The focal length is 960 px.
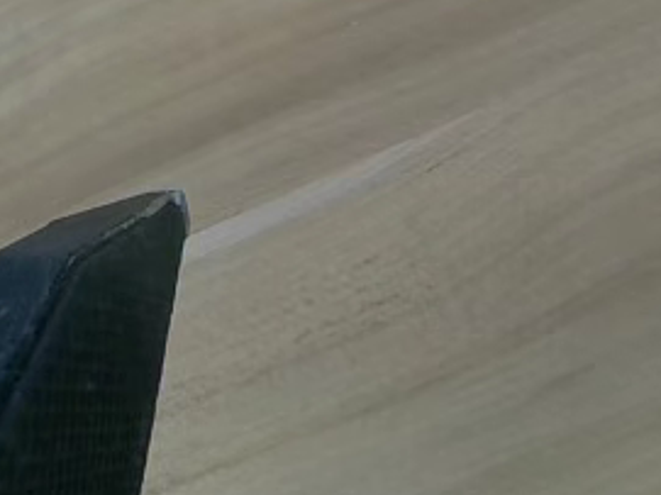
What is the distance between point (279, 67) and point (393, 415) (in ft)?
0.32

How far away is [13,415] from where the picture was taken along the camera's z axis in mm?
68

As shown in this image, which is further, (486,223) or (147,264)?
(486,223)

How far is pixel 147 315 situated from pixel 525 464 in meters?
0.15

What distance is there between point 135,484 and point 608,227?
0.16 m

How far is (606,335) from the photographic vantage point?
0.719ft

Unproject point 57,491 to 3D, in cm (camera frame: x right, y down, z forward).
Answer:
(-1.9, 1.7, 7.3)

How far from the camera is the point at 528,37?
239 millimetres

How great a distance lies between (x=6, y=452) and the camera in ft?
0.22

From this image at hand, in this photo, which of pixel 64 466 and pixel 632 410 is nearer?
pixel 64 466

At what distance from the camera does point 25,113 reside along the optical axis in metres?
0.28

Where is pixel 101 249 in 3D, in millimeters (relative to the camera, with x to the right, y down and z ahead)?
(-19, 0, 82)

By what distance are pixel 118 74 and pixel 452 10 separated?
0.10 metres

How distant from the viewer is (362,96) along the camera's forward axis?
0.817 ft

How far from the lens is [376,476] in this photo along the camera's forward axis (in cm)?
23.0

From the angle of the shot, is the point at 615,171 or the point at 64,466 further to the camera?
the point at 615,171

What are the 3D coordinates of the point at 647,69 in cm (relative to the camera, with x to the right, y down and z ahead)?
(7.8, -4.4, 22.8)

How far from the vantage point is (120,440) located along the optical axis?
0.09 m

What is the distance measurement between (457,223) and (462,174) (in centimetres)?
1.2

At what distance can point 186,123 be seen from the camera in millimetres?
264

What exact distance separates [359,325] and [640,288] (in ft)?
0.22
